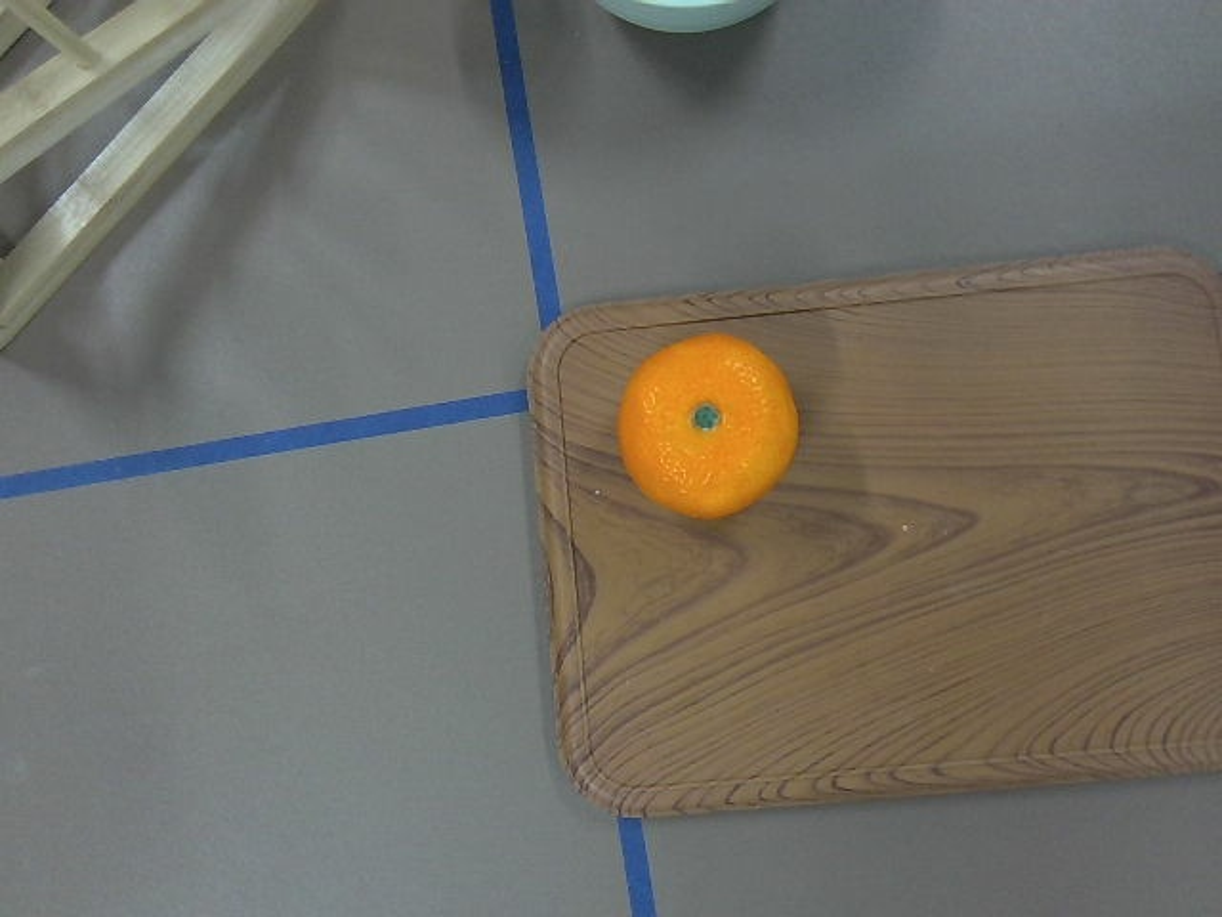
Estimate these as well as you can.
Is the tray at x=969, y=600 to the right of the orange at x=707, y=409 or to the left of it, in the image?
right
Is the orange at x=707, y=409 narrow enough to fit between gripper fingers that open to 100 millimetres? Answer yes or no.
yes
Which way does the tray at x=969, y=600 have to go in the picture to reach the orange at x=707, y=409? Up or down?
up
